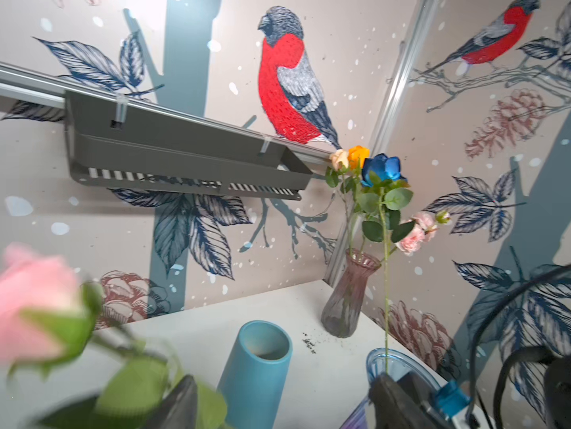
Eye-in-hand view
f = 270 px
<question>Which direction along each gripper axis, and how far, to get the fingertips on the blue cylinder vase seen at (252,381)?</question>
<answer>left: 3.4 cm, down: 19.6 cm, forward: 14.5 cm</answer>
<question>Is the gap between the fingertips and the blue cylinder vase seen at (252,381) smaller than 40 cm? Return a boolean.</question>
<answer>true</answer>
